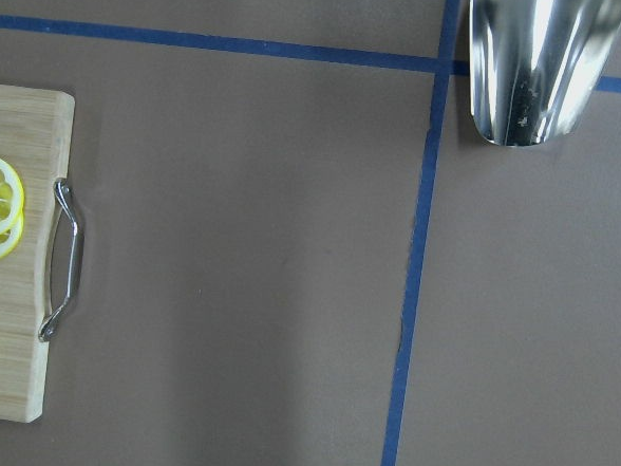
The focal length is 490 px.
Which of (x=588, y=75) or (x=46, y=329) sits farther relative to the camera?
(x=46, y=329)

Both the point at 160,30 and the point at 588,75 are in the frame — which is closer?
the point at 588,75

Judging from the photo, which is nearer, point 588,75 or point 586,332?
point 588,75

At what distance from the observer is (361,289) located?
1.190 feet

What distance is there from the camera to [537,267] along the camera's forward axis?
0.36m

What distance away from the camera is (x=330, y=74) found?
14.08 inches

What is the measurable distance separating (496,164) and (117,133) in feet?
0.92

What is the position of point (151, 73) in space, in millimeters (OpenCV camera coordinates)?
(-118, -119, 364)

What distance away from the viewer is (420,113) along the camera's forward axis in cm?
35.6

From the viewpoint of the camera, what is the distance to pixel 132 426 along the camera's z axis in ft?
1.23

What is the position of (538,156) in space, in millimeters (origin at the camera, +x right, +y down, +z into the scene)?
(164, -55, 353)

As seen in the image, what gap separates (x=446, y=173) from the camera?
357 millimetres

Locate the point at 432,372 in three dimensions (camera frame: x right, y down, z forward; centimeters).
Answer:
(9.0, 10.3, 36.2)

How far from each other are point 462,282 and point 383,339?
7.1 cm

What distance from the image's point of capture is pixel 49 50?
0.37 metres

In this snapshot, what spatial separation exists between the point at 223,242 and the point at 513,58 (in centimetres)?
24.1

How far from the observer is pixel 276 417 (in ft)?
1.21

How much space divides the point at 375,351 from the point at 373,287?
48 mm

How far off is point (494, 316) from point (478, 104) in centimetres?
15.3

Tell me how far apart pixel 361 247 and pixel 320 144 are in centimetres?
8.2

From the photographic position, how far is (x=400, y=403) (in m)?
0.36
